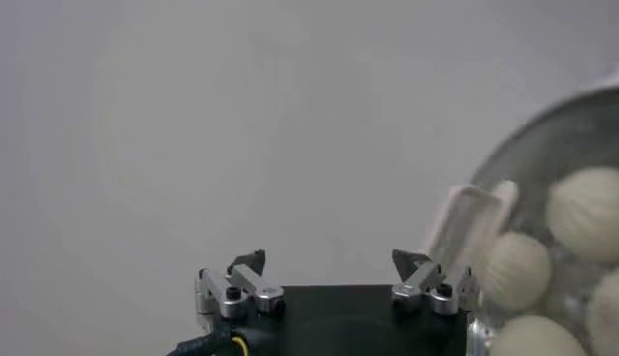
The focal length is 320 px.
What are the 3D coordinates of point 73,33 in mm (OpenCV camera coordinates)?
(-440, -270, 577)

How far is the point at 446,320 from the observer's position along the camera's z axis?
0.146 metres

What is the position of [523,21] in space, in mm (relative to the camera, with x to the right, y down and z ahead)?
(393, -296, 585)

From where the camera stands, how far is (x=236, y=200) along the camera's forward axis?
564 millimetres

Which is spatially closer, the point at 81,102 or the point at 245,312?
the point at 245,312

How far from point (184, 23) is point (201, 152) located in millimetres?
239

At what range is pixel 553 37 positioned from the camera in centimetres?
58.4

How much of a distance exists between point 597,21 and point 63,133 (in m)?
1.000

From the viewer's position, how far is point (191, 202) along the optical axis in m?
0.564

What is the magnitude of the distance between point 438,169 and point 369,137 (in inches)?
5.36

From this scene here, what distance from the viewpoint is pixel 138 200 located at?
57.0 cm

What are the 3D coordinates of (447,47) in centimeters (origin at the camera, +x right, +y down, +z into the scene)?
(24.7, -24.4, 57.9)

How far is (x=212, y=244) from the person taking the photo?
0.562 m

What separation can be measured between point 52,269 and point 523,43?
0.959 m

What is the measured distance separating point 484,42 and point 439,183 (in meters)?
0.275

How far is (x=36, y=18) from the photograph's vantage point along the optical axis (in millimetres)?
578

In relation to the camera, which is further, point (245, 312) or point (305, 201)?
point (305, 201)

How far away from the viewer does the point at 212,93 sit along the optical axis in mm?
571

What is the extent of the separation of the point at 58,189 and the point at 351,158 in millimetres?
537

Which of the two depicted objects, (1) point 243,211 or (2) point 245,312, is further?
(1) point 243,211

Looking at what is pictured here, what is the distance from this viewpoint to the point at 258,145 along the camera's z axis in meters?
0.567
